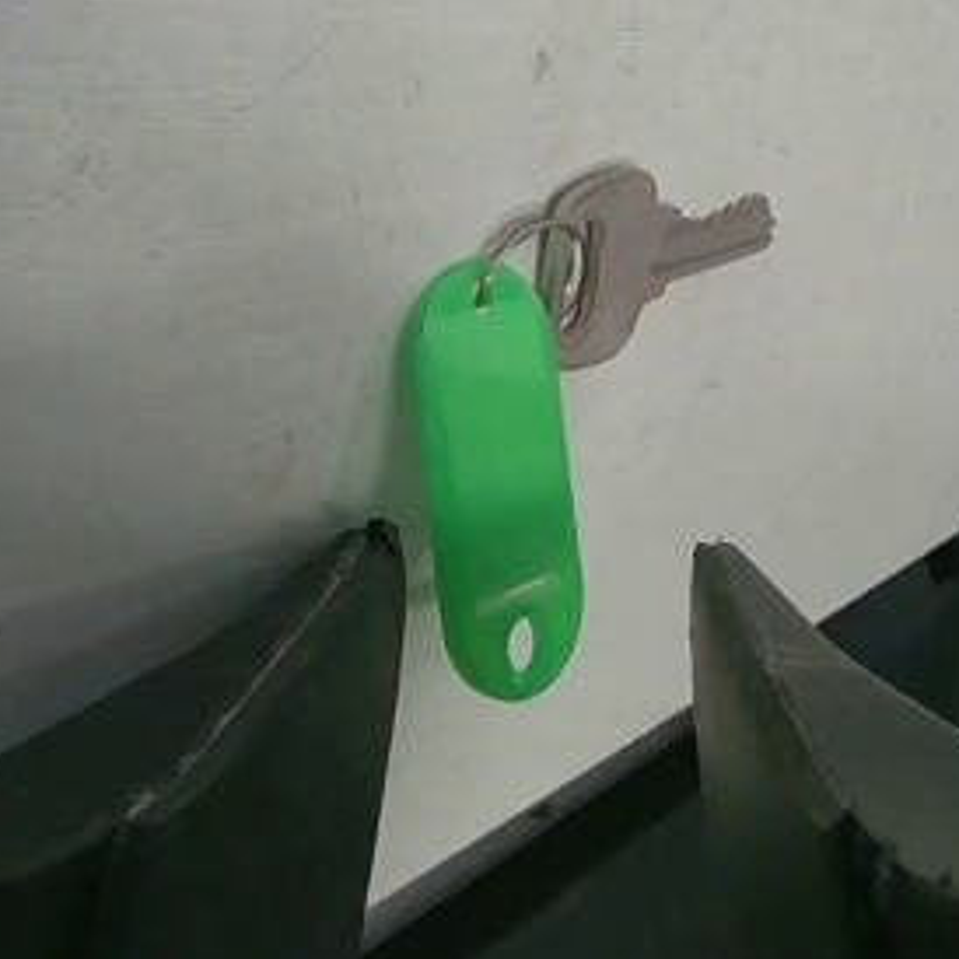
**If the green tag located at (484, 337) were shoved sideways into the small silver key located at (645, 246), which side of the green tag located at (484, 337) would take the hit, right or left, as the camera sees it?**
right

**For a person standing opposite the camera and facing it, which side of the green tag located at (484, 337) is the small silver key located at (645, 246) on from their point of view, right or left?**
left

